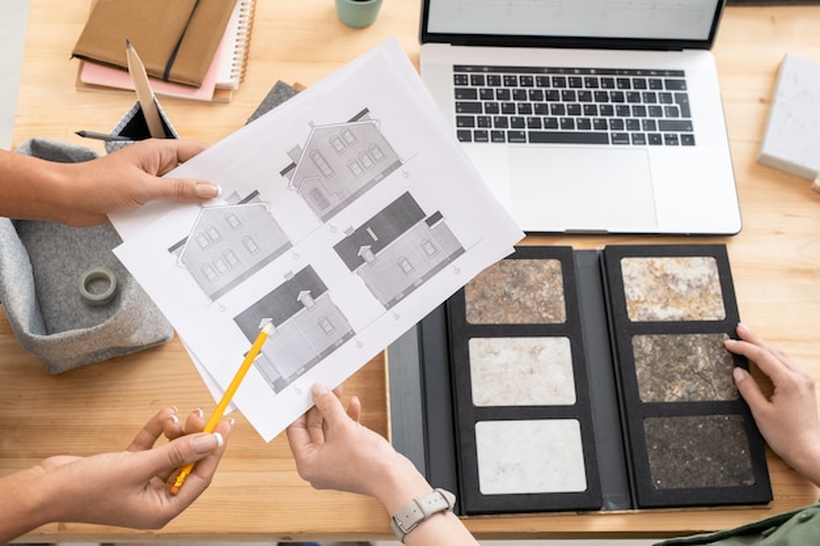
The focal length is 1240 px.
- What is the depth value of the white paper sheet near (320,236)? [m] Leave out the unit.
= 1.17
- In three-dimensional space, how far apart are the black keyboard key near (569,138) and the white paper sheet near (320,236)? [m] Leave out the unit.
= 0.33
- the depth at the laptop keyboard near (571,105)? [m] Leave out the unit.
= 1.36
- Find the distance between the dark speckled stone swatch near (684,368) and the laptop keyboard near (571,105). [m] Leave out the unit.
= 0.32
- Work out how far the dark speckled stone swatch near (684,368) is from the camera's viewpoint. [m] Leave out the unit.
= 1.24
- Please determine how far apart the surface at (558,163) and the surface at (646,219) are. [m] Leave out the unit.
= 0.11
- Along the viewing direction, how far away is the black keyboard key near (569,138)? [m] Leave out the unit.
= 1.35
